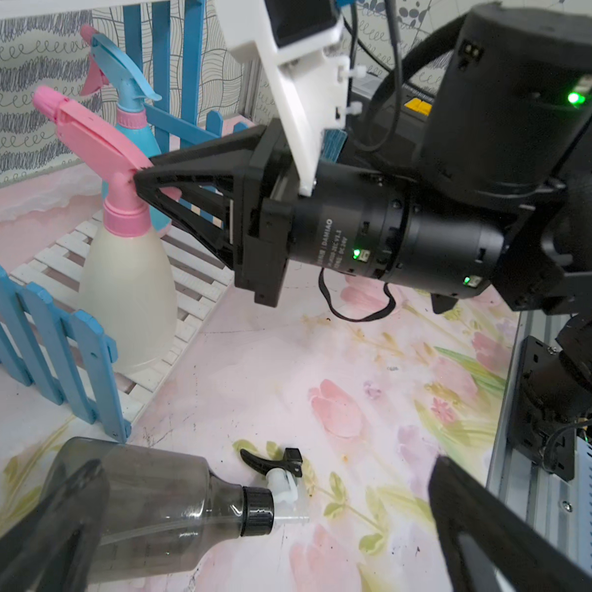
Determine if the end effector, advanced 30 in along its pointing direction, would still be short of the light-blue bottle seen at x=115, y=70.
No
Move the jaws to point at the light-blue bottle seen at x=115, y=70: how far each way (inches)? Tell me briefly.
About 6.0 in to the left and 4.7 in up.
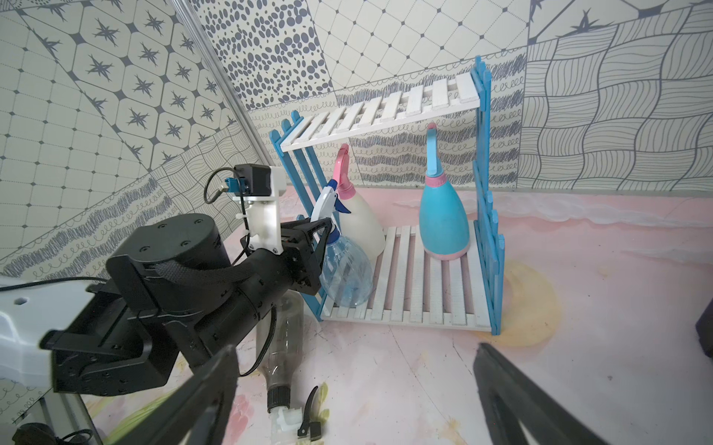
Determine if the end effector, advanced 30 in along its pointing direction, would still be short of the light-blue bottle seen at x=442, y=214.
No
